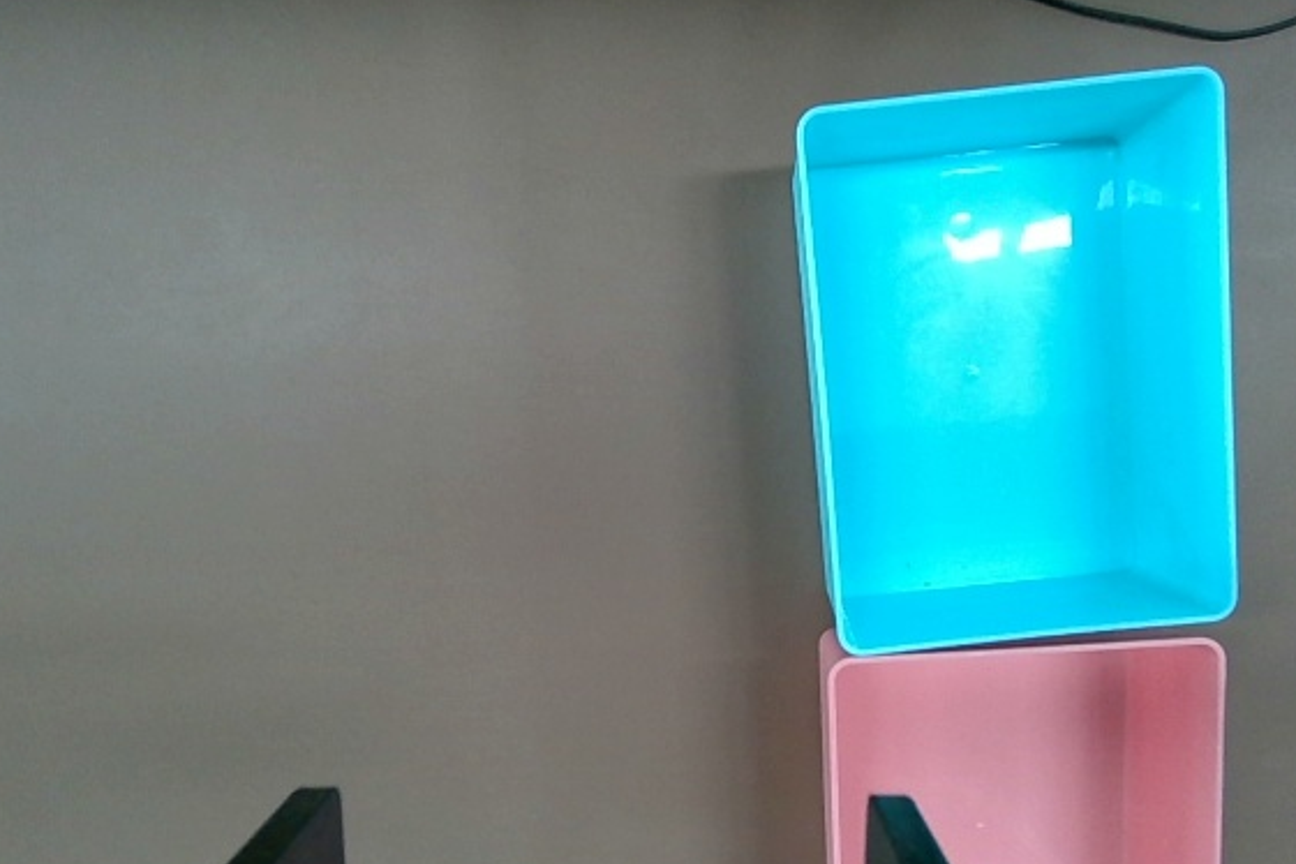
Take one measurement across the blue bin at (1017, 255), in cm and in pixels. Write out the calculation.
Real span ≈ 32.2 cm
Edges: (1004, 88), (1049, 633)
Span in the image = sqrt((1049 - 1004)^2 + (633 - 88)^2) = 547 px
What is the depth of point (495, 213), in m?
0.61
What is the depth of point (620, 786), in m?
0.65
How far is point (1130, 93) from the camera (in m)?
0.52
